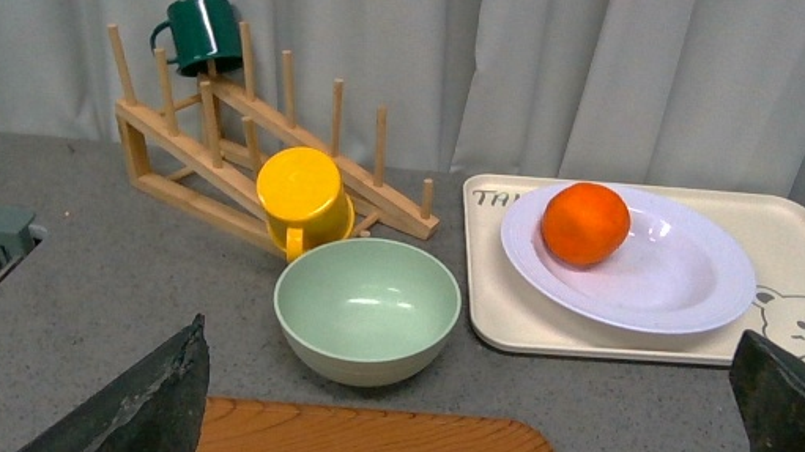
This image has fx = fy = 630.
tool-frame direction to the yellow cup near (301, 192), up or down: Down
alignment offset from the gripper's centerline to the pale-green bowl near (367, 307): 42 mm to the left, 246 mm down
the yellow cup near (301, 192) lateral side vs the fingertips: Left
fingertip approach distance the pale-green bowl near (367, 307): 342 mm
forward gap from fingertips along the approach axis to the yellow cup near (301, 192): 369 mm
